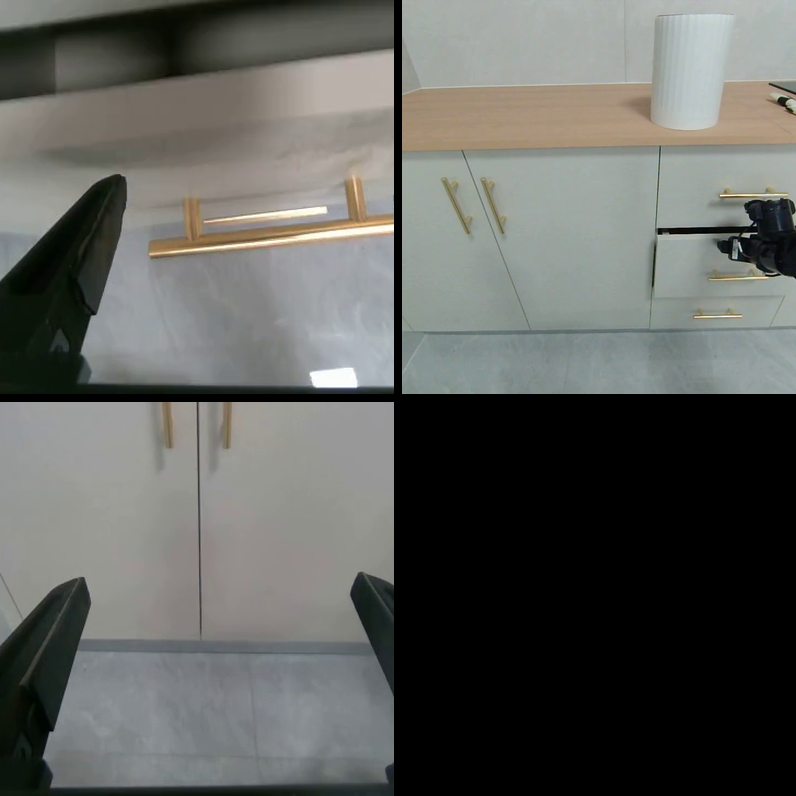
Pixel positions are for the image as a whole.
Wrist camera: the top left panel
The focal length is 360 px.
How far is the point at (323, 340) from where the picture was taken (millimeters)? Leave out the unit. 273
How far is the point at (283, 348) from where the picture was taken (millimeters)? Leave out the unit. 276
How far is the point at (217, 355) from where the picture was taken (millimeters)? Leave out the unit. 285
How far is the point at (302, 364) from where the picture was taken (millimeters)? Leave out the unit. 270
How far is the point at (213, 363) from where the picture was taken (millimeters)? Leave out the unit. 283
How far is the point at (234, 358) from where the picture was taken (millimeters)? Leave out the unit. 281
